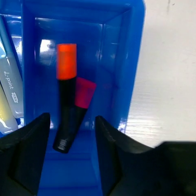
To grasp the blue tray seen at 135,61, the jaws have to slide right.
